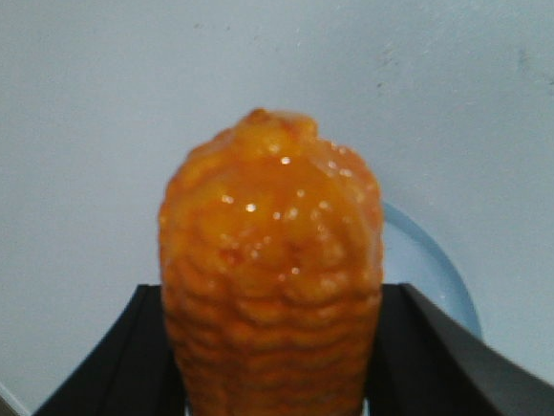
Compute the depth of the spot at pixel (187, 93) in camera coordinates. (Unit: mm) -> approx. 314 mm
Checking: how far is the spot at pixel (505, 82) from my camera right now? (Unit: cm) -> approx. 25.1 cm
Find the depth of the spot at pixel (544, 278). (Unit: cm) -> approx. 24.5 cm
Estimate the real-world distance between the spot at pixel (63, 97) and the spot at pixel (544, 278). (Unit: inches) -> approx. 13.2 in
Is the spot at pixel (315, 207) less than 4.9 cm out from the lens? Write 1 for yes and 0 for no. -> 0
